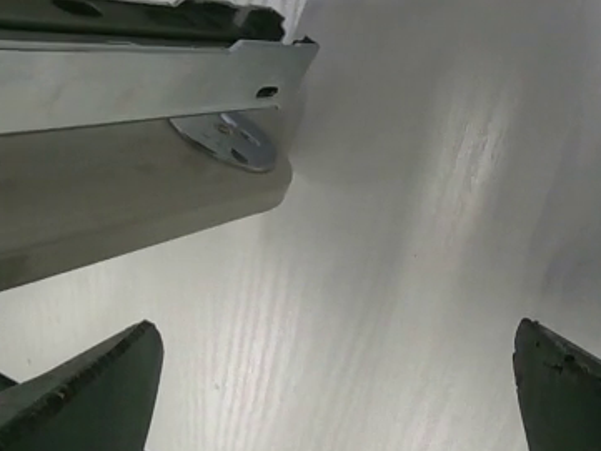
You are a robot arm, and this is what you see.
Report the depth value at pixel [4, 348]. about 0.27 m
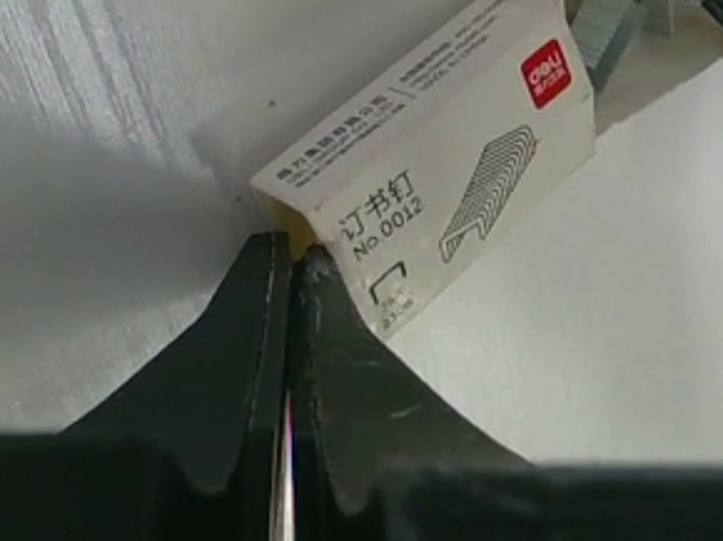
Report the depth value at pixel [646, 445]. about 0.25 m
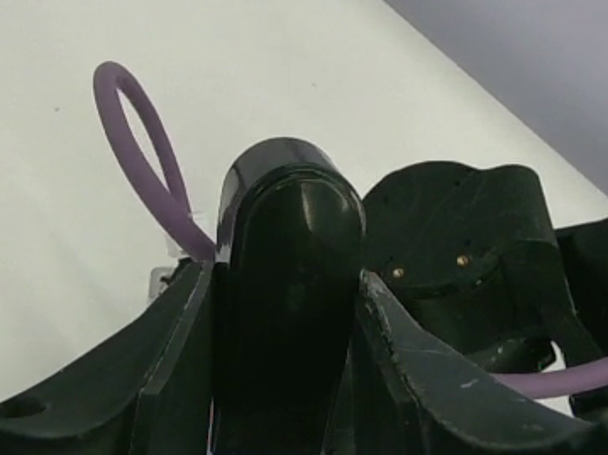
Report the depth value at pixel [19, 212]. about 0.49 m
